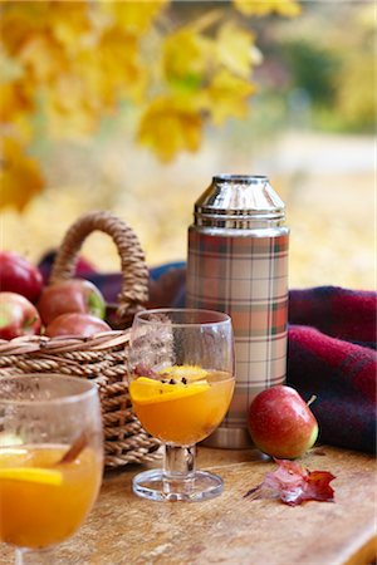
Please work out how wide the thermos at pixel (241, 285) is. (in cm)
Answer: 8.9 centimeters wide.
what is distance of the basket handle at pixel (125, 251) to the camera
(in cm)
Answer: I'd estimate 142.2 centimeters.
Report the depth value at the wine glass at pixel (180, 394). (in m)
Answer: It's about 1.212 meters away.
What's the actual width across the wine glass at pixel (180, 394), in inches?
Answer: I'd estimate 3.3 inches.
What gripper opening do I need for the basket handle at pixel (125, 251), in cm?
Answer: Maybe 10.0 centimeters.
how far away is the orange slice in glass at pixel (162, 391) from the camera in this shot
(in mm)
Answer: Roughly 1217 millimeters.
